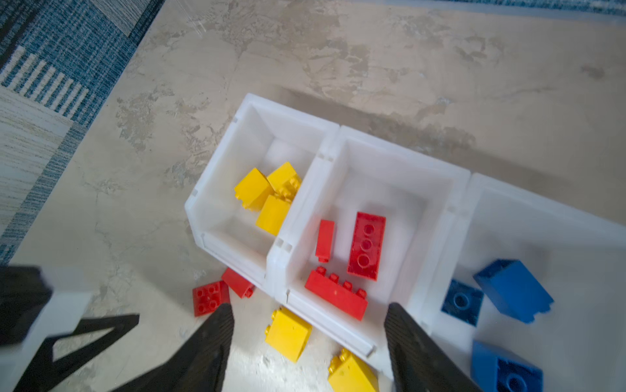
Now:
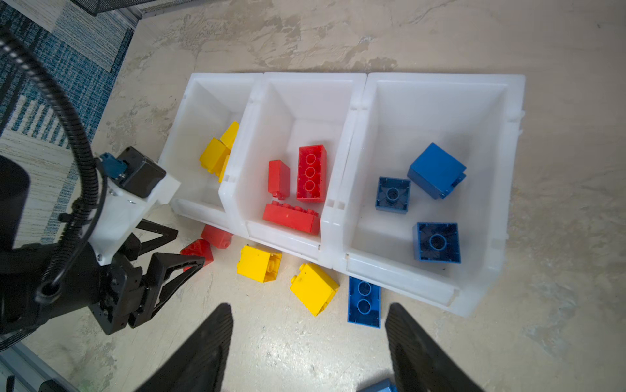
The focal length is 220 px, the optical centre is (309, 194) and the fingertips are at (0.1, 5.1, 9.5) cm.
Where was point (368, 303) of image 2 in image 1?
out of view
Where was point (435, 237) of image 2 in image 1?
[514, 379]
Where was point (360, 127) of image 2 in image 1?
[458, 236]
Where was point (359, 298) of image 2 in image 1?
out of view
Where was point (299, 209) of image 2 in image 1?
[350, 287]
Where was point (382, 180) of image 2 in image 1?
[453, 283]
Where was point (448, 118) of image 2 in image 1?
[538, 235]
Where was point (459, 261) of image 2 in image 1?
out of view
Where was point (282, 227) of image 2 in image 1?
[327, 303]
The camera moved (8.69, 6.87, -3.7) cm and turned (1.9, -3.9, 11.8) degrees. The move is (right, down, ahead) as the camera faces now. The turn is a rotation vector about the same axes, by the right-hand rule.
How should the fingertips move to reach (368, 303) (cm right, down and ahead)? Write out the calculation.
In image 1: out of view, so can't triangulate
Depth by eye ≈ 22.5 cm
Right of the camera ≈ 6.0 cm
Down from the camera ≈ 10.4 cm
Offset = (right, down, depth) - fingertips = (6.0, 10.4, 22.5) - (0.1, 5.1, 9.5) = (5.9, 5.3, 13.0) cm
Would closing now pinch that exact spot? no
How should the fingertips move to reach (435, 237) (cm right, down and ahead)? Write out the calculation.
In image 1: (514, 379)
Lens distortion: small
Without the rotation = (514, 379) rotated by (-1.9, 3.9, -11.8) degrees = (589, 354)
Shift in x = 589 - 435 = 154 px
Pixels from centre = 589 - 309 = 280 px
Depth = (focal length · move right - pixels from centre · move ahead) / shift = (220 · 8.69 - 280 · (-3.7)) / 154 = (1911.8 - (-1036)) / 154 = 2947.8 / 154 = 19.1 cm
Right of the camera ≈ 10.9 cm
Down from the camera ≈ 3.5 cm
Offset = (right, down, depth) - fingertips = (10.9, 3.5, 19.1) - (0.1, 5.1, 9.5) = (10.8, -1.6, 9.6) cm
Would closing now pinch that exact spot? no
